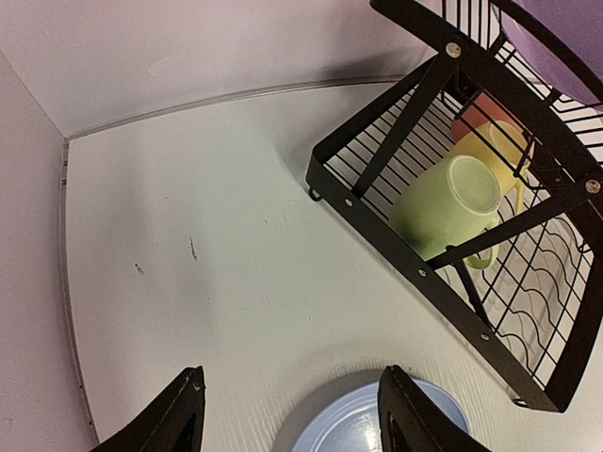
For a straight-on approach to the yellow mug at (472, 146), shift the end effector 0.180 m to the right and 0.035 m up.
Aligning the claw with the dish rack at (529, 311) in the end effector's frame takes 0.306 m to the right and 0.157 m down.
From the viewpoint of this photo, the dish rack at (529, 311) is 0.326 m away.
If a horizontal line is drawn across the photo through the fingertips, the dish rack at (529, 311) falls above it.
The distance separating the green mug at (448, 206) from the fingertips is 0.206 m.
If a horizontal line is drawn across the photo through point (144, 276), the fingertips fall below it.
